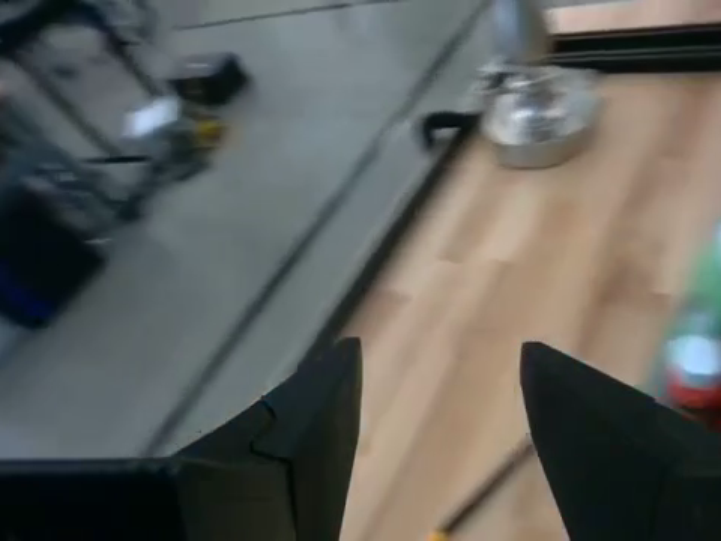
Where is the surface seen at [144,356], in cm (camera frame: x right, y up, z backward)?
(-87.1, -35.2, -204.0)

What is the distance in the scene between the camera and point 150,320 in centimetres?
217.2

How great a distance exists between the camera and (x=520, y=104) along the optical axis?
0.56 metres

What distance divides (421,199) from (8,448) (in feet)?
7.20

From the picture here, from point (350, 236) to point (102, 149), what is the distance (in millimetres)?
1864

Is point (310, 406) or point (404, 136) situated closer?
point (310, 406)

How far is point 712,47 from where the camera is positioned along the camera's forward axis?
53.9 centimetres

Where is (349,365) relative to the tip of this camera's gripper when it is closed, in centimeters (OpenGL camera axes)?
(-2.1, 0.2, 1.7)

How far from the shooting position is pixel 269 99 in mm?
3069

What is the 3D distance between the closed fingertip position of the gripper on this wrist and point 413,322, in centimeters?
38.9

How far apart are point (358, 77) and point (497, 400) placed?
2.69m

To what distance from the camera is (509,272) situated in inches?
18.96

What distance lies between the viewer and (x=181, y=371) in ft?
6.21

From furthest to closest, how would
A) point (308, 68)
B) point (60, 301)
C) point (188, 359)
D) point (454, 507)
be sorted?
point (308, 68), point (60, 301), point (188, 359), point (454, 507)

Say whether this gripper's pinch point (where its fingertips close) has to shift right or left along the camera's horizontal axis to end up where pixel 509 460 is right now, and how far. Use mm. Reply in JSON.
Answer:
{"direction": "right", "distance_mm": 98}

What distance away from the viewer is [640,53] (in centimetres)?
58.6

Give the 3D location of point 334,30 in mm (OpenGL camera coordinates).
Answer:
(-173, 1640, -3356)

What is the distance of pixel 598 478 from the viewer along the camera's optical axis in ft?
0.23

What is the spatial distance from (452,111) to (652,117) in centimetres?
23.8

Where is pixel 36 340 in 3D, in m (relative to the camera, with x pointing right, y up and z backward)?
(-1.547, -0.337, -2.439)

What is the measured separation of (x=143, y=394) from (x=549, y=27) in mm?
1882

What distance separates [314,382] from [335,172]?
2.28 m

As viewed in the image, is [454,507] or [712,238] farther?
[712,238]

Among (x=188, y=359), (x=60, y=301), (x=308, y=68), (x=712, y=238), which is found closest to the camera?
(x=712, y=238)

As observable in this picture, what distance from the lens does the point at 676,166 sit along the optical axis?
477 mm

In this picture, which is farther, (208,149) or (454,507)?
(208,149)

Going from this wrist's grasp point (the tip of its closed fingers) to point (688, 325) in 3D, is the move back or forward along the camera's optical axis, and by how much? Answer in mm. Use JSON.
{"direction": "forward", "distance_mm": 186}
